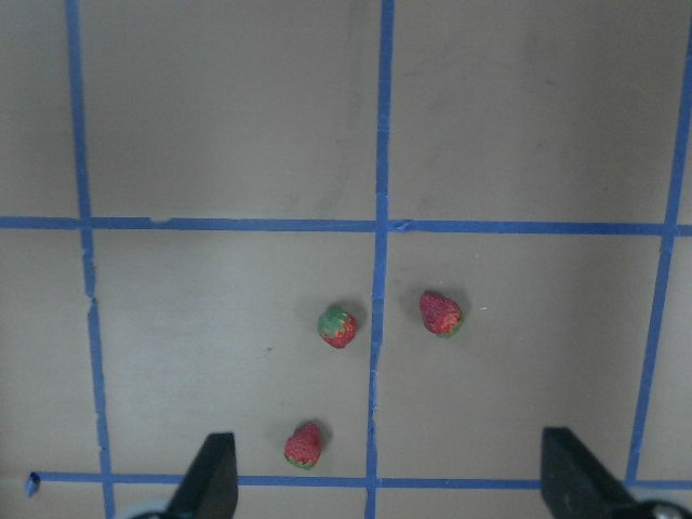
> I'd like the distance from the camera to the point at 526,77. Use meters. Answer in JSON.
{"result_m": 0.385}
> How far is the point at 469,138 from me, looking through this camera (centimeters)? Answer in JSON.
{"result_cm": 39.6}
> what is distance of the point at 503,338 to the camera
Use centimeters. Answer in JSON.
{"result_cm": 43.3}
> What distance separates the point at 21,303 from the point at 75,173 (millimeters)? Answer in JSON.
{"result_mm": 124}
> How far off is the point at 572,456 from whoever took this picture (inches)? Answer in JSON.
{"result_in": 5.0}
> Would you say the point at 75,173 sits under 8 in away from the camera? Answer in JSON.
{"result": false}
